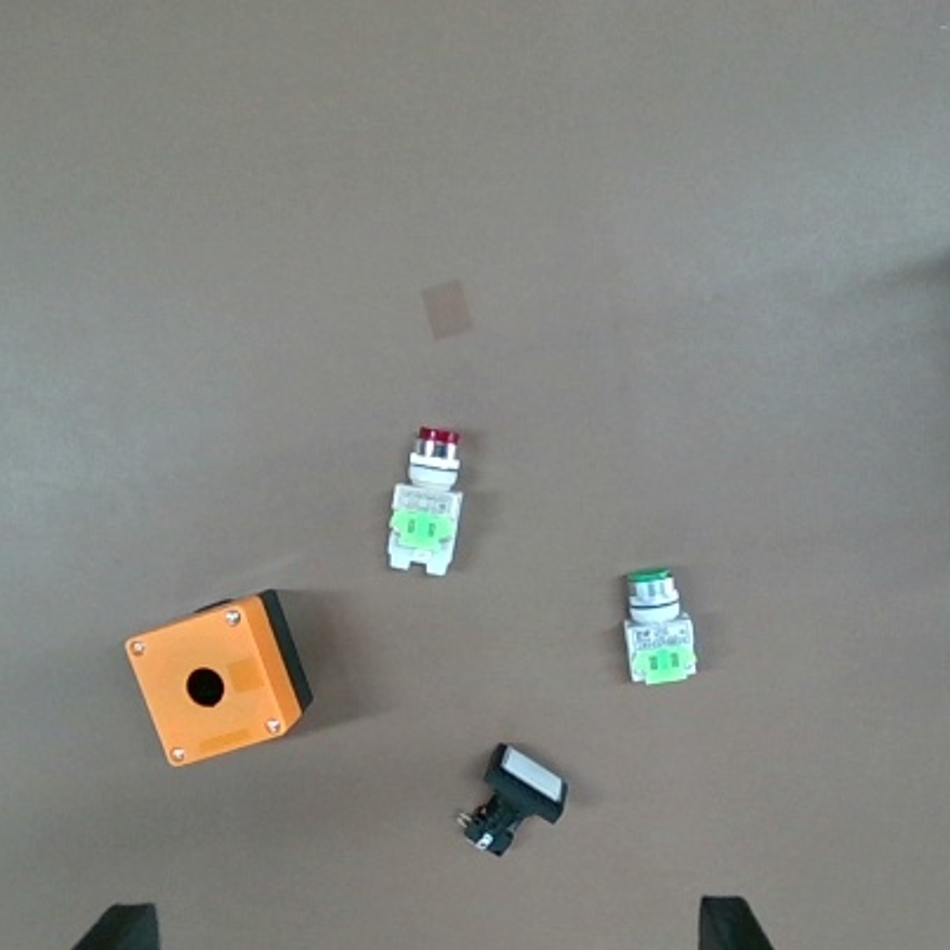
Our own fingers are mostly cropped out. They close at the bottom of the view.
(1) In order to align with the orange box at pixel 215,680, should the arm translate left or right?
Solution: Left.
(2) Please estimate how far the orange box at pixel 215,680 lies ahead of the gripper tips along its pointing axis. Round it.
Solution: 34 cm.
